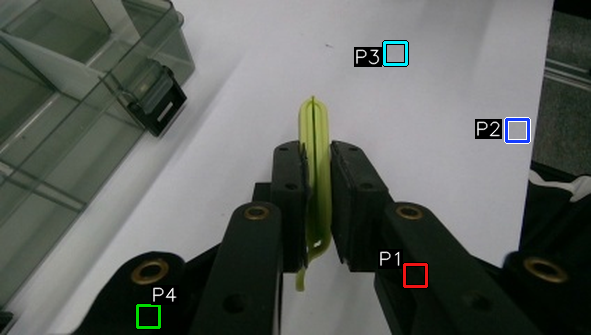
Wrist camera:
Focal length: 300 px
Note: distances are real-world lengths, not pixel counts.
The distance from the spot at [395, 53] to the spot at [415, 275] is 6.2 inches.
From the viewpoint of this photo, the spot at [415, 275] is 2.2 inches away.
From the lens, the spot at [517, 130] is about 6.2 inches away.
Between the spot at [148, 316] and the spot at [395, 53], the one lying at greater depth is the spot at [395, 53].
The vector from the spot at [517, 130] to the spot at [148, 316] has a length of 7.2 inches.
